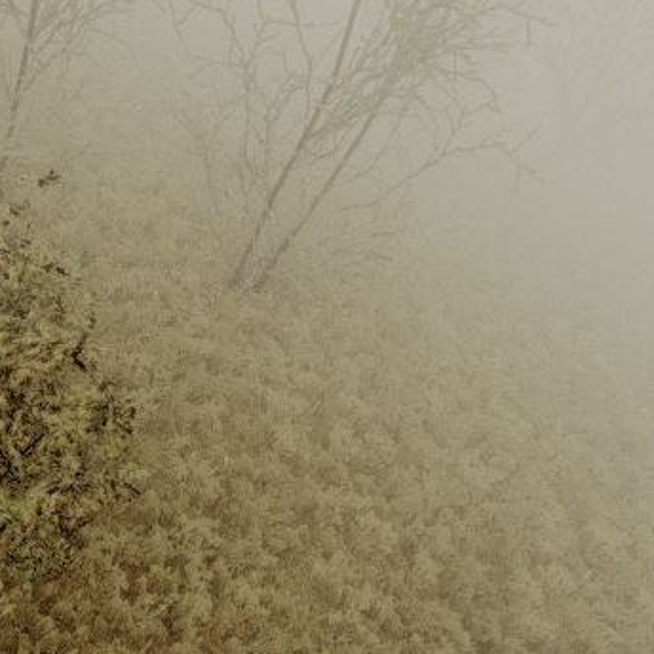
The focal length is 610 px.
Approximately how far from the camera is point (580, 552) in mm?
11844

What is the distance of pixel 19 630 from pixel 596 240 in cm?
2391

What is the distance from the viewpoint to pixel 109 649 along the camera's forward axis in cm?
612

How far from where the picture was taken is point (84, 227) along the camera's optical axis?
10.8 meters

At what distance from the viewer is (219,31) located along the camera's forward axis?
83.8 feet

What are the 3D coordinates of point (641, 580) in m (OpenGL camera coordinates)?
(4.76, -3.85, -11.18)

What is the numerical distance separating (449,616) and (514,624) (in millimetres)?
931

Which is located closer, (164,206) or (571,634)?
(571,634)

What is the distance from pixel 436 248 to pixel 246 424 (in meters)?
10.5

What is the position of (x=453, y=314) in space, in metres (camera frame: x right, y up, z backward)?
(2.86, 0.39, -15.20)

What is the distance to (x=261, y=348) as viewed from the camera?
1114 centimetres

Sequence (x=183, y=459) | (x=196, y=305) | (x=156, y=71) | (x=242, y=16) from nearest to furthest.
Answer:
(x=183, y=459), (x=196, y=305), (x=156, y=71), (x=242, y=16)

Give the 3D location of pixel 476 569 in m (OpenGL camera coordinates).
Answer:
(2.03, -3.40, -9.82)

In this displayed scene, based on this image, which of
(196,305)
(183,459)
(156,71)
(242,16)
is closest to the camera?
(183,459)

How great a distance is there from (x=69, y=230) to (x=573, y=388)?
11912 mm

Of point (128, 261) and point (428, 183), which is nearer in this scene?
point (128, 261)

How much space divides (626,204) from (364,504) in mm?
28608

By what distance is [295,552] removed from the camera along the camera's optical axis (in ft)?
28.6

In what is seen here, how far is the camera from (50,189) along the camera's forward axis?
11.1 metres

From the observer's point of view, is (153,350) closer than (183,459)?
No

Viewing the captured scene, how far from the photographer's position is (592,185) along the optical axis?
3408cm

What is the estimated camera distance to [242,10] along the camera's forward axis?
105ft

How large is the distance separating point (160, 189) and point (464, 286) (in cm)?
862
